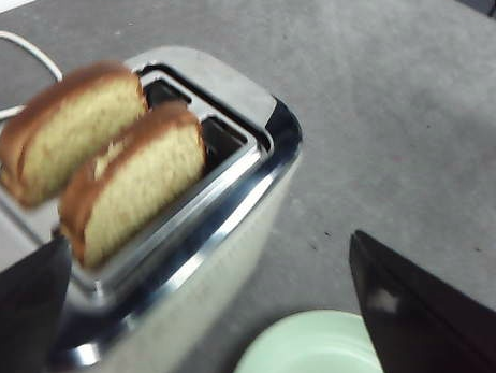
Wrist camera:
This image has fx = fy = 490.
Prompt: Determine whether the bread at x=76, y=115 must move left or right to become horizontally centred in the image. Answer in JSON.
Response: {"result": "right"}

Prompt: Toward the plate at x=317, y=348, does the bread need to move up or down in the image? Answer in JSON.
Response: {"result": "down"}

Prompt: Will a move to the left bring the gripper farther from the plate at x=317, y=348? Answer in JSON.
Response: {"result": true}

